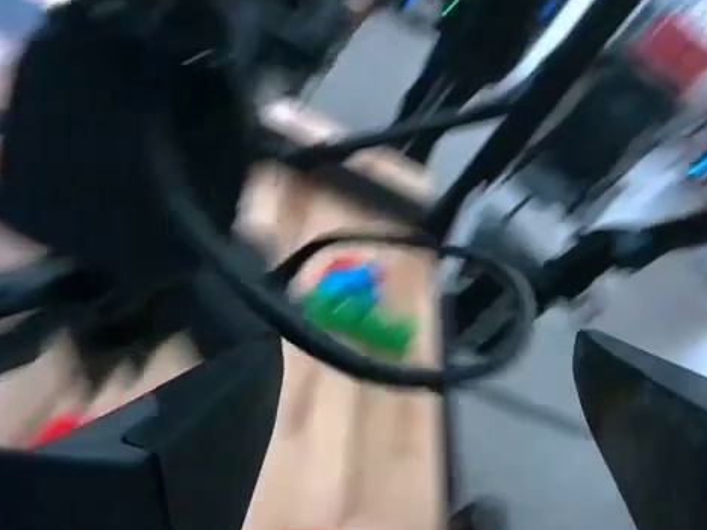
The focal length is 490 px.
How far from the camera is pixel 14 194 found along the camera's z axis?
18.2 cm

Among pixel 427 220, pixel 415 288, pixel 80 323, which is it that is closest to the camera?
pixel 80 323

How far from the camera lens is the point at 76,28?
0.527 feet

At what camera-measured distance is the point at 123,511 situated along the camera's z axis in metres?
0.054

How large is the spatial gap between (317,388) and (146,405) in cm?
39.7

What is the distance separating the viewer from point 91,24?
0.160 meters

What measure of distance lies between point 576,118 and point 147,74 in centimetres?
212.1

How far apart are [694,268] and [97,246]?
15.176ft

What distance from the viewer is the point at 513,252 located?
78.8 centimetres

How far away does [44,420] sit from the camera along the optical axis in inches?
13.39

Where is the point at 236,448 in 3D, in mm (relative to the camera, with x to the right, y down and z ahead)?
(-19, 31, 83)

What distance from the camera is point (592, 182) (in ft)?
6.651

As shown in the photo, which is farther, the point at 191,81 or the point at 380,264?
the point at 380,264

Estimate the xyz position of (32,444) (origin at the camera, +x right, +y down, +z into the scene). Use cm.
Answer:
(-20.6, 11.5, 32.7)

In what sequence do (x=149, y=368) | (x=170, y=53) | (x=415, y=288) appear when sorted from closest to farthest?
(x=170, y=53) < (x=149, y=368) < (x=415, y=288)

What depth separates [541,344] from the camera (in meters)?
2.222

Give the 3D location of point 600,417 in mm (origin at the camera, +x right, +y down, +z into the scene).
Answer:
(48, 30, 91)

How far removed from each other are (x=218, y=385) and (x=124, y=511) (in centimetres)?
2.5

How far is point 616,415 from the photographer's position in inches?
3.36

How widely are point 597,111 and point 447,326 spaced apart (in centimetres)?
169.9

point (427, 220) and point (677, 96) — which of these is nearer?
point (427, 220)

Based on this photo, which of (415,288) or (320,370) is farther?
(415,288)
